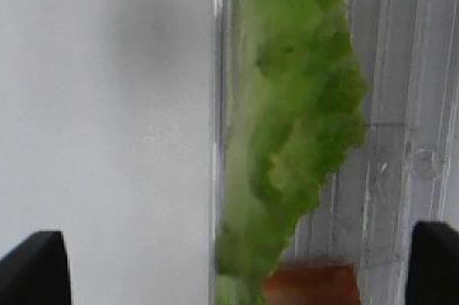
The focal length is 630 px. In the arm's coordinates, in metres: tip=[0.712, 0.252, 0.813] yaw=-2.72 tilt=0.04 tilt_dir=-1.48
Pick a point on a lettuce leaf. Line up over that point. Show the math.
Lettuce leaf: pixel (287, 107)
Spot straight below the gripper: (233, 270)
Offset right in the image ≈ 0.009 m
Offset up in the image ≈ 0.032 m
Image right, in the arm's axes = (cos(yaw), sin(yaw)) = (cos(-2.72), sin(-2.72)) = (-0.912, -0.409)
Image up, in the arm's axes = (-sin(yaw), cos(yaw)) = (0.409, -0.912)
Move = offset right × image right + offset up × image up = 0.009 × (-0.912, -0.409) + 0.032 × (0.409, -0.912) = (0.005, -0.033) m
Goal = tip + move = (0.712, 0.252) + (0.005, -0.033) = (0.717, 0.219) m
Length of the move = √(0.005² + (-0.033)²) = 0.033 m
Lined up before the move (within 0.02 m)? 0.033 ≥ 0.02, so no
